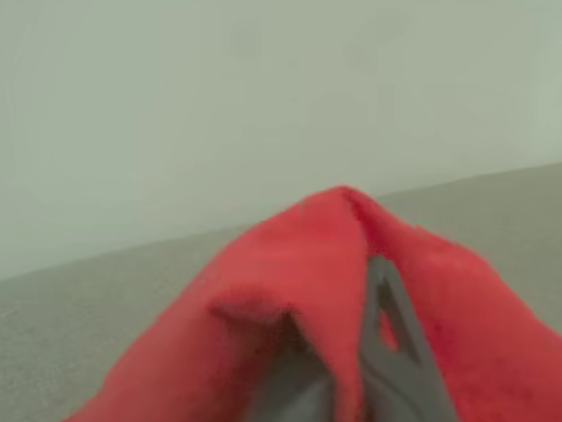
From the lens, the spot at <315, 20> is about 50 centimetres away.
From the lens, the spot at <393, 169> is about 60 centimetres away.
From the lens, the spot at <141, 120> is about 47 centimetres away.
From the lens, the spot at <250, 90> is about 50 centimetres away.
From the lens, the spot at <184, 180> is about 51 centimetres away.
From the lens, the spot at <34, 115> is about 44 centimetres away.
